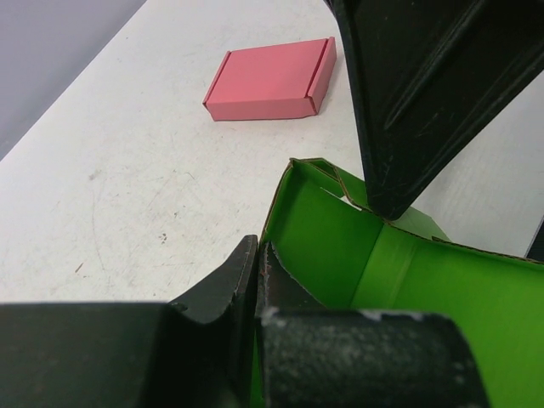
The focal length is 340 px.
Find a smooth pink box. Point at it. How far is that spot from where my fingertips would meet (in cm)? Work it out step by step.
Where the fingertips would meet: at (258, 246), depth ≈ 14.9 cm
Smooth pink box: at (274, 81), depth ≈ 33.3 cm
Ahead = object depth − fingertip depth = 33.3 − 14.9 = 18.4 cm
Right of the fingertips ≈ 1.0 cm
Down from the fingertips ≈ -14.3 cm
Straight-line distance = √(ahead² + right² + down²) = √(18.4² + 1.0² + (-14.3)²) = 23.3 cm
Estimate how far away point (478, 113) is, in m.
0.094
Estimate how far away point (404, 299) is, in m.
0.169
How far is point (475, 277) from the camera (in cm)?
14.4
